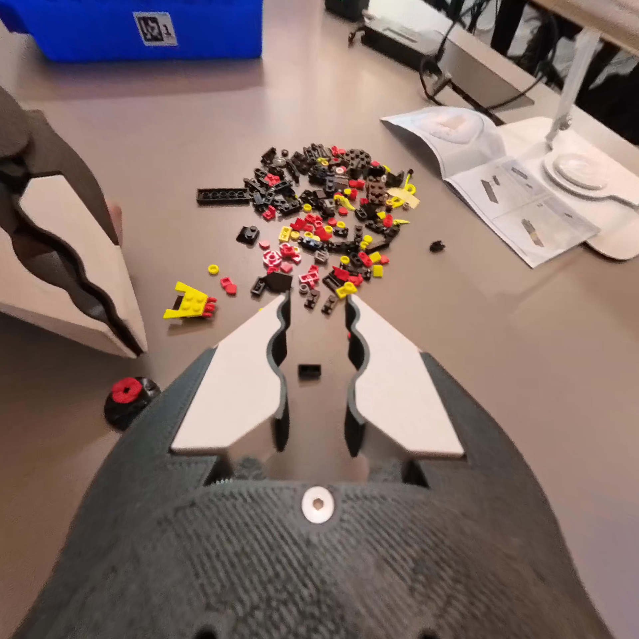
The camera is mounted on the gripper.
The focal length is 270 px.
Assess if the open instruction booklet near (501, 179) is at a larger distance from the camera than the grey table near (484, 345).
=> Yes.
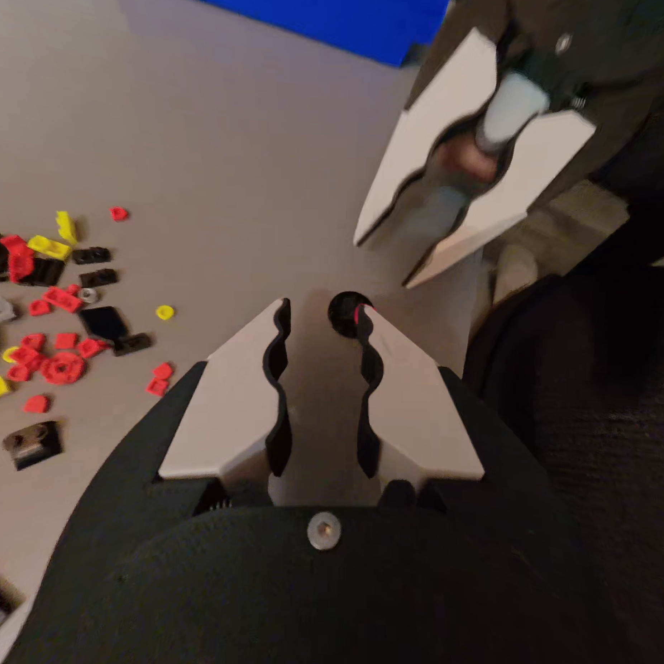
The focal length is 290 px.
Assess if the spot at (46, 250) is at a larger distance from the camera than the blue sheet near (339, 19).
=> No.
